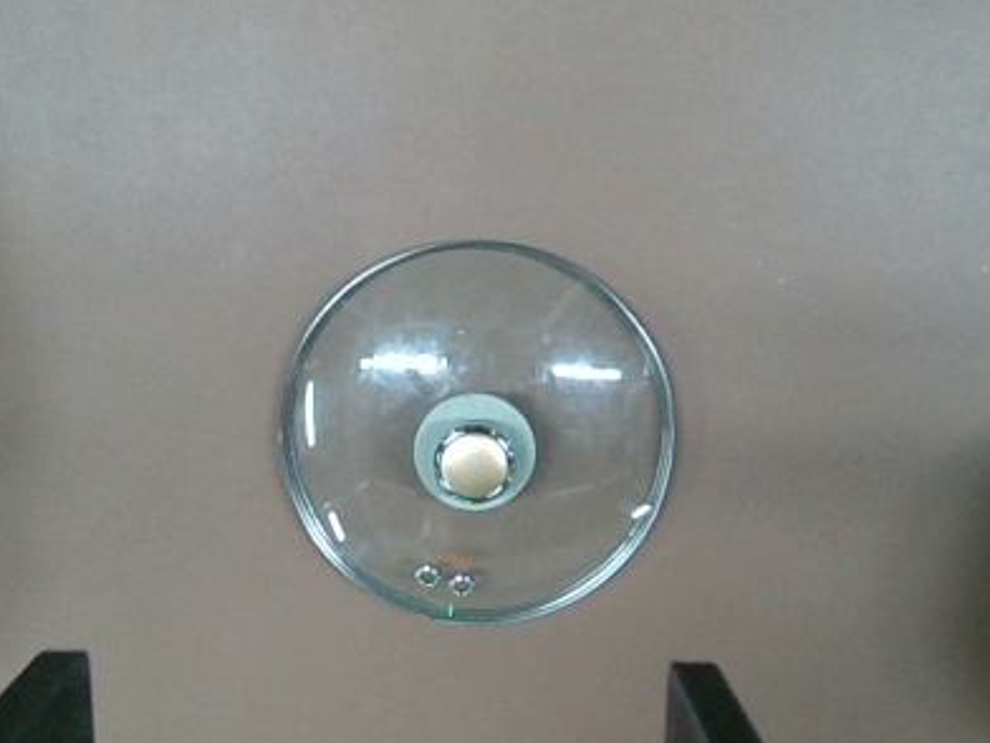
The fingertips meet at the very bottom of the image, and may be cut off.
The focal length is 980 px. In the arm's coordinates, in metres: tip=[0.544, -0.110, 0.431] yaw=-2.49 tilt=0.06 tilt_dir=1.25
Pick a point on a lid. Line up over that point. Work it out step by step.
Lid: pixel (476, 398)
Going straight down, the gripper lands at: (459, 361)
Gap right in the image ~ 0.010 m
Gap up in the image ~ -0.018 m
Image right, in the arm's axes = (cos(yaw), sin(yaw)) = (cos(-2.49), sin(-2.49)) = (-0.795, -0.606)
Image up, in the arm's axes = (-sin(yaw), cos(yaw)) = (0.606, -0.795)
Move = gap right * image right + gap up * image up = 0.010 * (-0.795, -0.606) + (-0.018) * (0.606, -0.795) = (-0.019, 0.008) m
Target = tip + move = (0.544, -0.110) + (-0.019, 0.008) = (0.525, -0.102) m
Distance to move = sqrt((-0.019)**2 + 0.008**2) = 0.021 m
Already lined up (within 0.02 m)? 0.021 >= 0.02, so no
